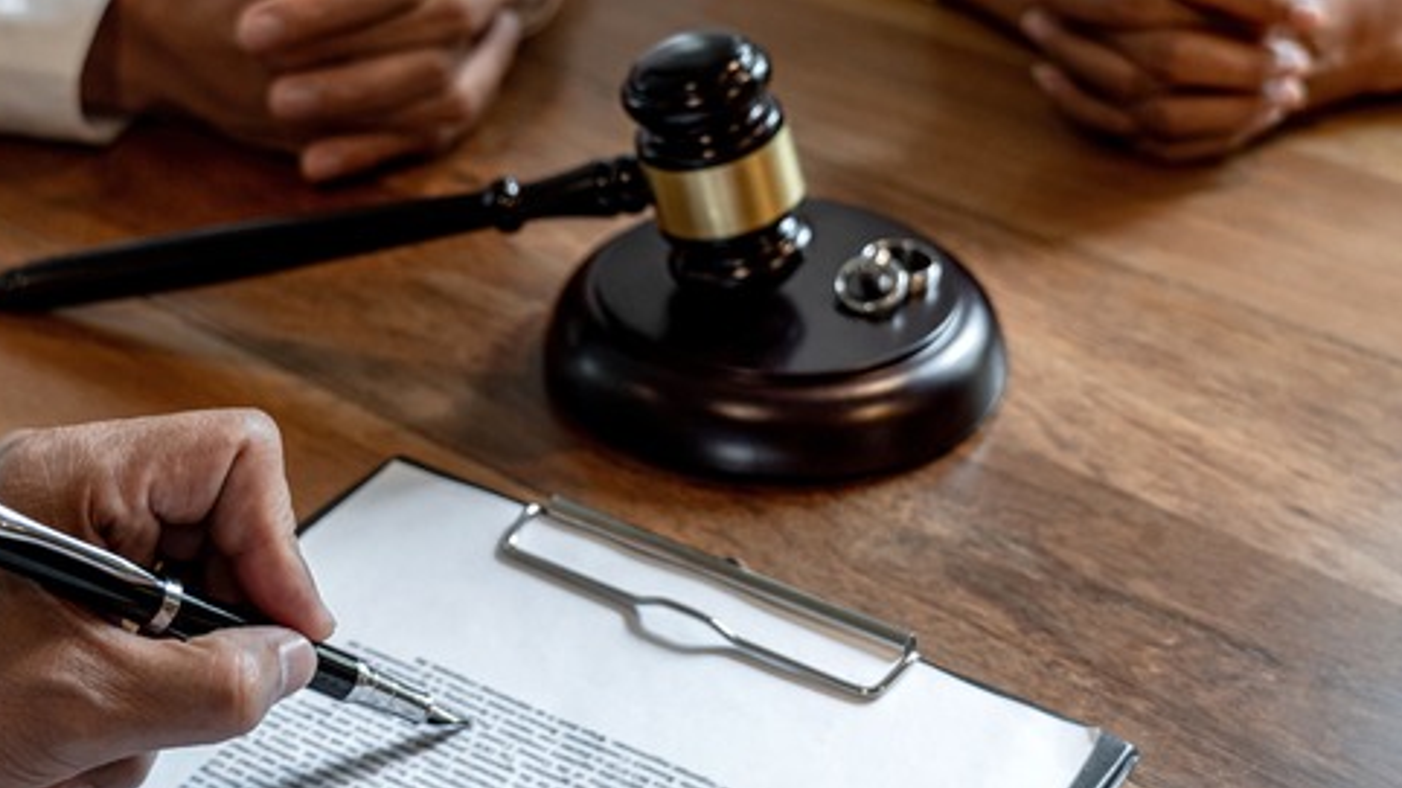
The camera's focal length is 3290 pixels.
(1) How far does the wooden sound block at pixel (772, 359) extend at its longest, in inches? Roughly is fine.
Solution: approximately 5 inches
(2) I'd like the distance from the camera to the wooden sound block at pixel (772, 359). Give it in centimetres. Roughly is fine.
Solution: approximately 82 centimetres
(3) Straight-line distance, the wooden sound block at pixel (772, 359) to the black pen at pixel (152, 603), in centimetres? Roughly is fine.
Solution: approximately 19 centimetres
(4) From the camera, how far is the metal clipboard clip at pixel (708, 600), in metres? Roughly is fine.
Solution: approximately 0.77 metres
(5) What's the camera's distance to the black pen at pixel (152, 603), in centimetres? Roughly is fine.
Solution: approximately 69 centimetres
